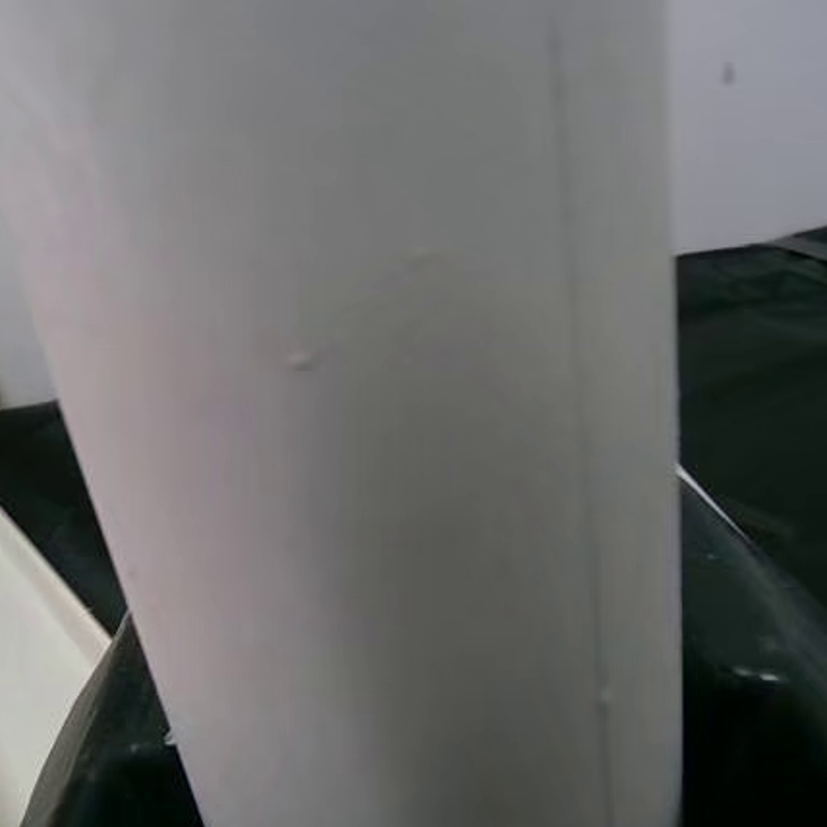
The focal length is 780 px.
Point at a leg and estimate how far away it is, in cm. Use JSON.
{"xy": [362, 445], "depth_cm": 5.1}
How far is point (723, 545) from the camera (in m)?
0.068
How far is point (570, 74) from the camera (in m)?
0.047
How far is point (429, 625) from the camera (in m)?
0.054
